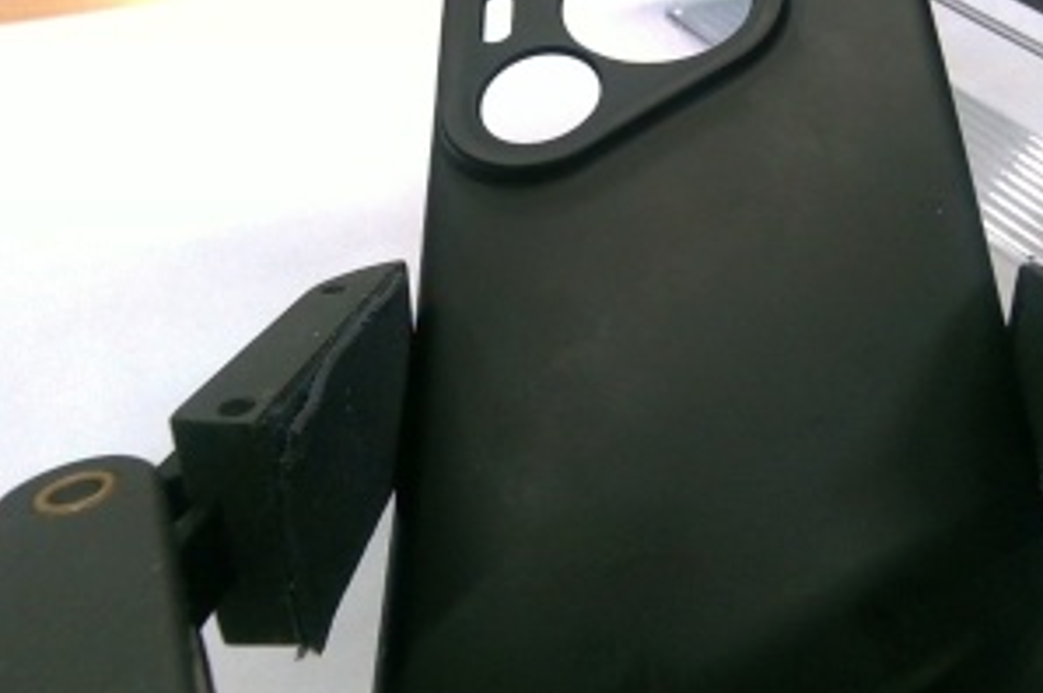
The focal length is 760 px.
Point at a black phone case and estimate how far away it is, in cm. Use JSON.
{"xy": [726, 526], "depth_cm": 8.0}
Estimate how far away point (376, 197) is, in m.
0.260
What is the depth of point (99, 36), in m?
0.306
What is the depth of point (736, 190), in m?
0.093
